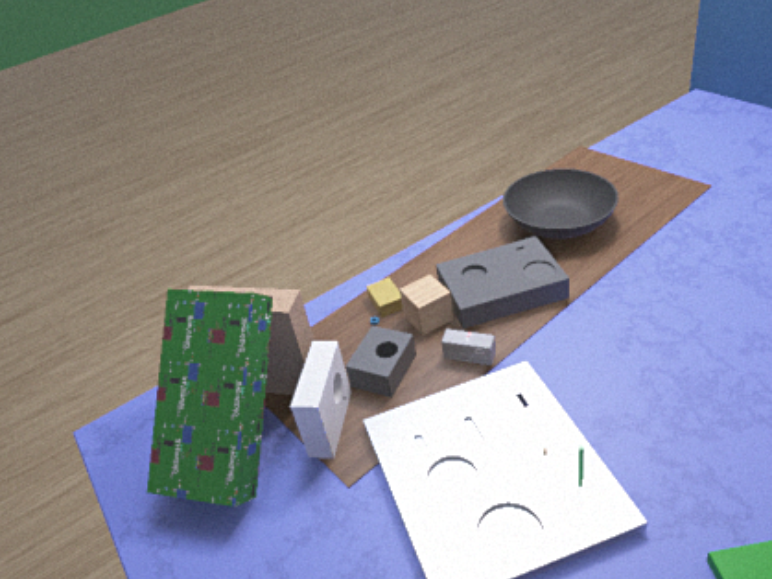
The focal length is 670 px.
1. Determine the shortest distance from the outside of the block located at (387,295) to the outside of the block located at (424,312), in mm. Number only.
10
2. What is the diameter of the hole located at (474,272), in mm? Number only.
29
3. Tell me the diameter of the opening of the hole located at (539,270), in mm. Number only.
36
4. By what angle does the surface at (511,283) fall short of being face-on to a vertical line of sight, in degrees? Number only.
1
